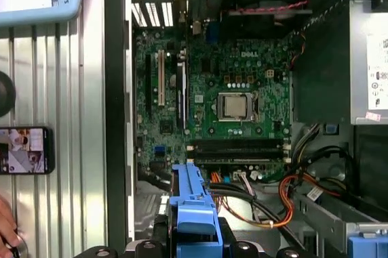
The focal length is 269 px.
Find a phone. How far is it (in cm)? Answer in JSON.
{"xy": [5, 150], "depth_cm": 44.0}
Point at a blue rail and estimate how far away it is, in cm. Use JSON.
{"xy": [192, 203], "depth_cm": 13.9}
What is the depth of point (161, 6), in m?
0.342
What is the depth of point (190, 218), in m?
0.122
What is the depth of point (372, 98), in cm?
28.1
